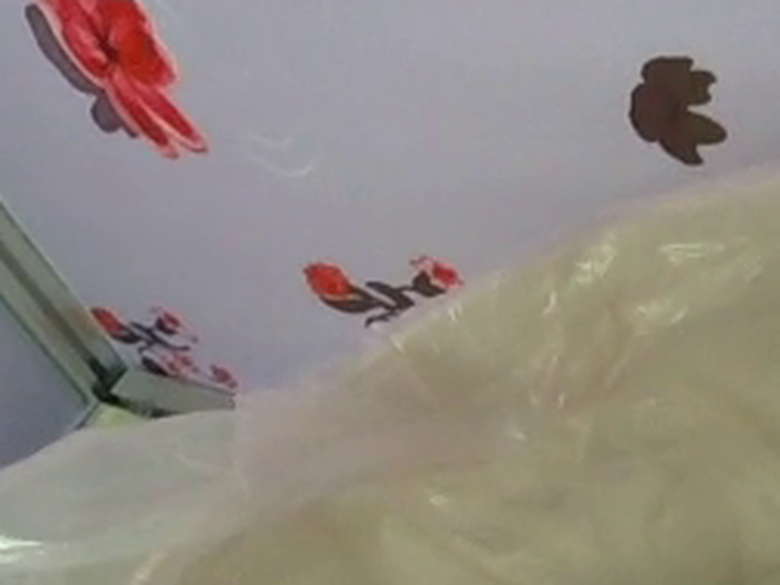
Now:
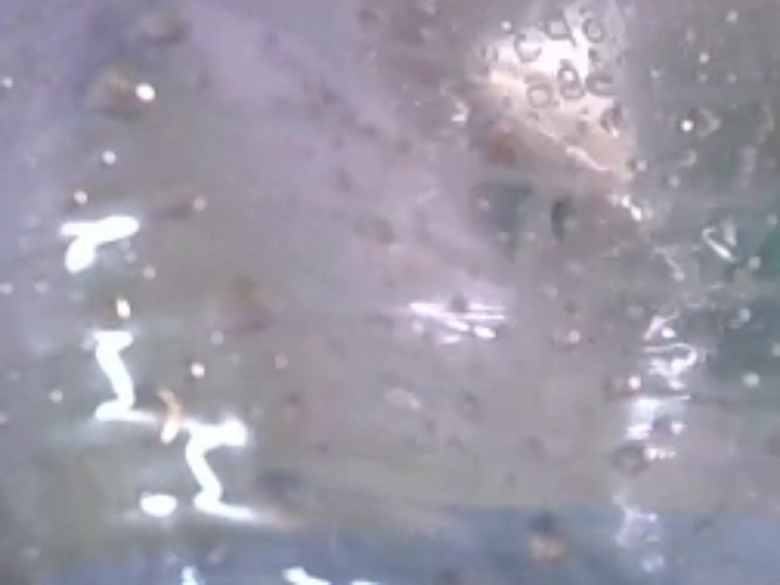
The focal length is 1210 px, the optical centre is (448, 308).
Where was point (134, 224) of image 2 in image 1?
out of view
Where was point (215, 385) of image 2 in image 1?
out of view
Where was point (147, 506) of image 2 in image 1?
out of view
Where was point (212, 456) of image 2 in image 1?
out of view
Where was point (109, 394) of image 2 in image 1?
out of view
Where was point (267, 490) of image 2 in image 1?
out of view
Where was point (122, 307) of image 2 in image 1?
out of view
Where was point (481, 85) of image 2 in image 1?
out of view
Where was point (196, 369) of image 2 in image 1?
out of view
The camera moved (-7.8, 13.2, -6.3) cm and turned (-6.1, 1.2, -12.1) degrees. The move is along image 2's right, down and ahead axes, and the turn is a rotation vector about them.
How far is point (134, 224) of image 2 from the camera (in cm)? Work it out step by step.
In image 1: out of view, so can't triangulate
Estimated depth: about 7.0 cm
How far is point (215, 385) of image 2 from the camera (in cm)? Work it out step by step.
In image 1: out of view, so can't triangulate
Estimated depth: about 6.5 cm
